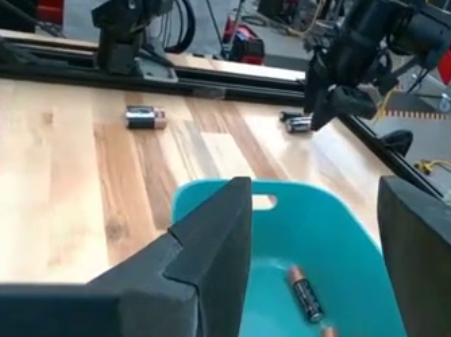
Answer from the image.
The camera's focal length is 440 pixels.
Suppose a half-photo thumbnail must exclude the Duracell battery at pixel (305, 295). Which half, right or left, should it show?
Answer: left
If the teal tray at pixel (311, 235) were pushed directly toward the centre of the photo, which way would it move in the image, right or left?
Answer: left
